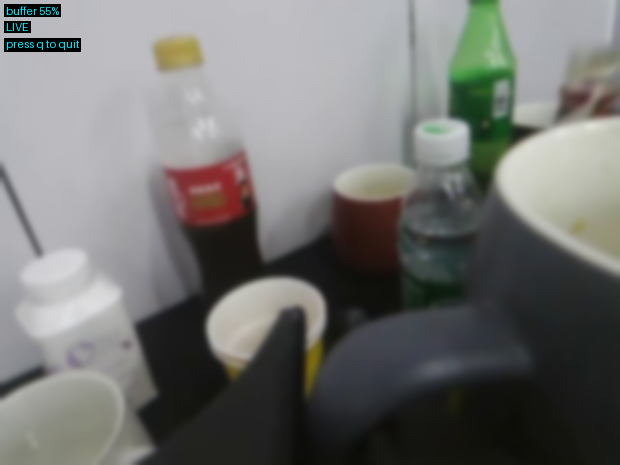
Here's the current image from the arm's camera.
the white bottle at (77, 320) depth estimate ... 10.2 inches
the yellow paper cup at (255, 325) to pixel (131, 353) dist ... 3.0 inches
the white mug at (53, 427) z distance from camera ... 9.1 inches
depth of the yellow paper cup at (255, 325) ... 10.8 inches
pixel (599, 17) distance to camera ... 23.8 inches
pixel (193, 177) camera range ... 11.5 inches
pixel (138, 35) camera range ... 12.8 inches
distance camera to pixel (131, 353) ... 11.2 inches
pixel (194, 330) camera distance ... 14.6 inches
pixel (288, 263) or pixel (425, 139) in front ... pixel (425, 139)
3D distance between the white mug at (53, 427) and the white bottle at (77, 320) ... 2.1 inches
